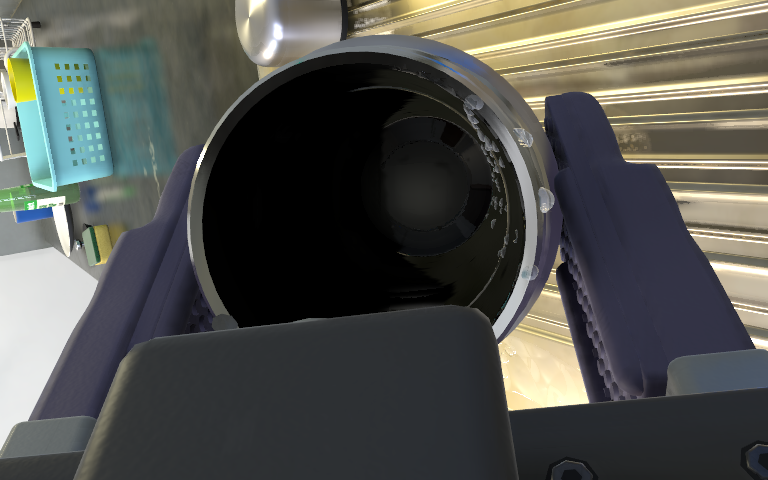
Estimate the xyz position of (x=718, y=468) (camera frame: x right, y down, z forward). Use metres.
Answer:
(0.031, 0.021, 0.065)

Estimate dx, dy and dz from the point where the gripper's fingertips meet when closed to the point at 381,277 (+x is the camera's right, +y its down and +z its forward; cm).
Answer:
(-0.2, 2.7, 7.6)

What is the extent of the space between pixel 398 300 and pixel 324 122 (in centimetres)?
5.5

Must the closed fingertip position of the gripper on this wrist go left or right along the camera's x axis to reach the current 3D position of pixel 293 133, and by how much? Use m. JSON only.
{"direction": "left", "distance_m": 0.023}

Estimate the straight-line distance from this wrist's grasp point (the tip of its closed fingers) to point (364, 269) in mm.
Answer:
79

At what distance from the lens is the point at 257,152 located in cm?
11.9

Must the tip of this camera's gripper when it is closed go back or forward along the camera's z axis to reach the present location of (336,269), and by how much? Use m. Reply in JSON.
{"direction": "forward", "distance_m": 0.048}

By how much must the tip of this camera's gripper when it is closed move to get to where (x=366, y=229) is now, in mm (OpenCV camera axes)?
(-9, 11, 141)

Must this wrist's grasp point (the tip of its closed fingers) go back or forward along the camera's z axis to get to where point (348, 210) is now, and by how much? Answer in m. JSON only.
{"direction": "forward", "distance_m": 0.122}

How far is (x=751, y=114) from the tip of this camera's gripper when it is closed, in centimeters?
16.0

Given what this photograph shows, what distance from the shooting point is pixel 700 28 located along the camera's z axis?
260mm

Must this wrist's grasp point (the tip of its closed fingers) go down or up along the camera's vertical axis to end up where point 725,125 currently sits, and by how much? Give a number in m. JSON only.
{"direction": "up", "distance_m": 0.027}

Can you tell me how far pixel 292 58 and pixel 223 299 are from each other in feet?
1.246

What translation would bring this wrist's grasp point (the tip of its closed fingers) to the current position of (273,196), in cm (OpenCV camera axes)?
(-2.8, 0.5, 1.0)

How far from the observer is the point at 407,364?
52 millimetres

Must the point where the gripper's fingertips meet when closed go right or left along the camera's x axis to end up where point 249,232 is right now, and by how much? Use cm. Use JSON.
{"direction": "left", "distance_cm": 2.5}

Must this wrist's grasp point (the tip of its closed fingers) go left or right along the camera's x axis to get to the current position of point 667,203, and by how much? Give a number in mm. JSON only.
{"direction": "right", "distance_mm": 43}

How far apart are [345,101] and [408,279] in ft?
0.257

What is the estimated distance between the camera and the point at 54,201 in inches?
55.67

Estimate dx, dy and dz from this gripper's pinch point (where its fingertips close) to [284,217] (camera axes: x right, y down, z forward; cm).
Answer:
(-2.7, 0.9, 2.0)
